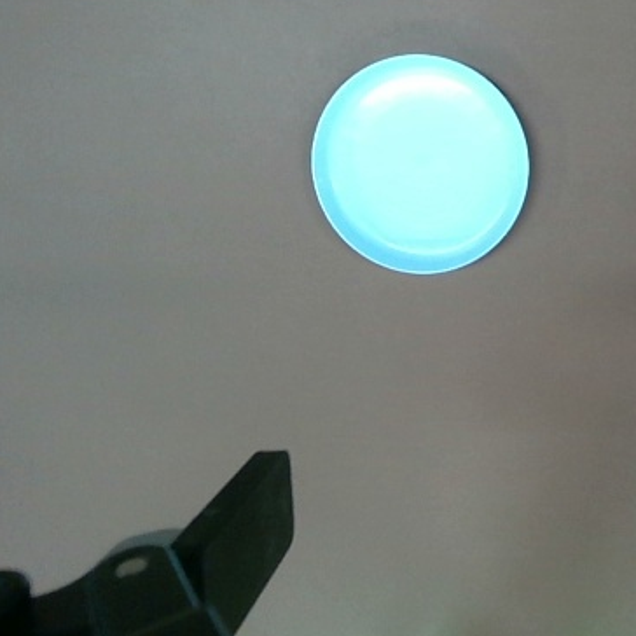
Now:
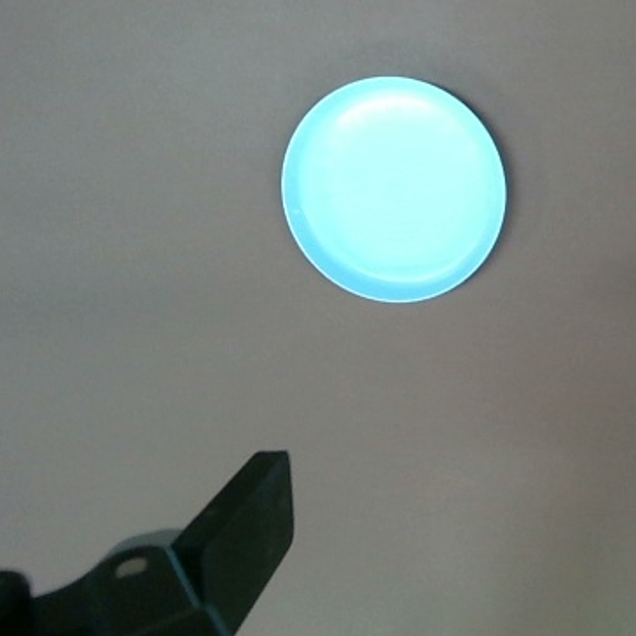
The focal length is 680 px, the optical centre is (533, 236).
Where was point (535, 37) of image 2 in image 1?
[564, 25]
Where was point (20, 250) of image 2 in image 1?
[47, 207]
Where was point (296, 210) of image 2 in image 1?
[323, 180]
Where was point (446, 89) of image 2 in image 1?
[476, 70]
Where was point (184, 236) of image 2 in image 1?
[211, 201]
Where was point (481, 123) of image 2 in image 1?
[508, 103]
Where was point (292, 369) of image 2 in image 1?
[309, 336]
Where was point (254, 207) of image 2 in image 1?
[281, 175]
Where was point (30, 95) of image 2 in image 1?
[68, 55]
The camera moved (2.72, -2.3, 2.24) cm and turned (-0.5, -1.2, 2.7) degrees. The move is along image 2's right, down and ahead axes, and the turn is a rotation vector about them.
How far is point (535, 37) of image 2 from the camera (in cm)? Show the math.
In image 1: (564, 25)
Lens distortion: small
With the camera's turn undone = (564, 25) rotated by (0.5, 1.2, -2.7) degrees = (568, 17)
Parallax in x = 568 - 535 = 33 px
Pixels from centre = 568 - 533 = 35 px
Depth = (focal length × move right - pixels from centre × move ahead) / parallax = (680 × 2.72 - 35 × 2.24) / 33 = (1849.6 - 78.4) / 33 = 1771.2 / 33 = 53.7 cm
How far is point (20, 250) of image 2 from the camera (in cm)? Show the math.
In image 1: (47, 207)
Lens distortion: too large to triangulate
Depth by eye ≈ 59.7 cm
